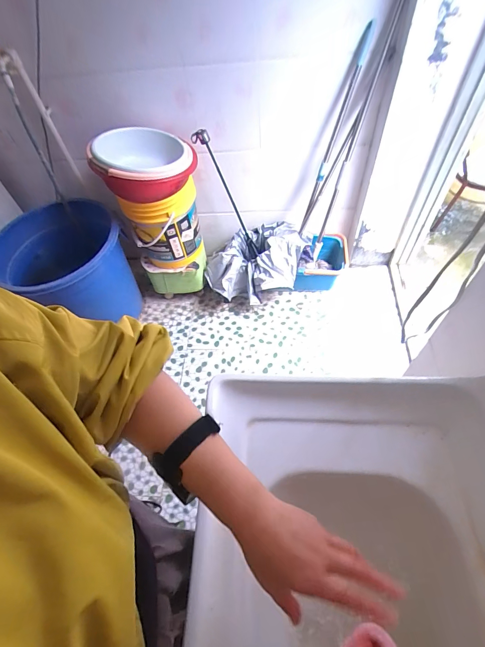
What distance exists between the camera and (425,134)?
1.179m

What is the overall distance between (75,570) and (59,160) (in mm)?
1475

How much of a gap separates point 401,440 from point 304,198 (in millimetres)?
1232

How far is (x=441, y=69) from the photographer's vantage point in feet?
3.362

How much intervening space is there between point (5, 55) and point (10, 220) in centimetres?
78.0

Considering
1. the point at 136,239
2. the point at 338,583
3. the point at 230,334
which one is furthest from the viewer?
the point at 230,334

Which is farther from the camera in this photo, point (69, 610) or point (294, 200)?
point (294, 200)

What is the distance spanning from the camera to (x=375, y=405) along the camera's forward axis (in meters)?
0.515

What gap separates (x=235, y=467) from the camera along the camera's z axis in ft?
1.052

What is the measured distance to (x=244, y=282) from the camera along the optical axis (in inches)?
61.98

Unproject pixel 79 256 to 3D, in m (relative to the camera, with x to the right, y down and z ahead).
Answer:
(-0.781, -0.321, 1.567)

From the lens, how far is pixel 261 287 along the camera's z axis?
58.28 inches

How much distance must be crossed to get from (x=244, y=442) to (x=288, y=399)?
0.099 m

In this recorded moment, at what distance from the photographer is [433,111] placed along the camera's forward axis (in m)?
1.117

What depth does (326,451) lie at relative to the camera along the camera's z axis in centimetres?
51.6

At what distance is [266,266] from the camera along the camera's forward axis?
1474 mm

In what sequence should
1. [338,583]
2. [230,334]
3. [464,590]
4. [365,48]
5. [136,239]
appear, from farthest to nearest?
[230,334]
[136,239]
[365,48]
[464,590]
[338,583]

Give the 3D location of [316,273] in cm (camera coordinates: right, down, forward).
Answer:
(34.4, -23.0, 150.6)

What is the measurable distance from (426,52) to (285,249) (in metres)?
0.779

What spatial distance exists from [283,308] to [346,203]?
549 millimetres

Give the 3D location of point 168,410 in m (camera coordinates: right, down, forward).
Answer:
(-0.079, 0.092, 0.345)

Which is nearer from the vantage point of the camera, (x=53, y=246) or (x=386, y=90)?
(x=386, y=90)

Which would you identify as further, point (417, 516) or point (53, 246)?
point (53, 246)
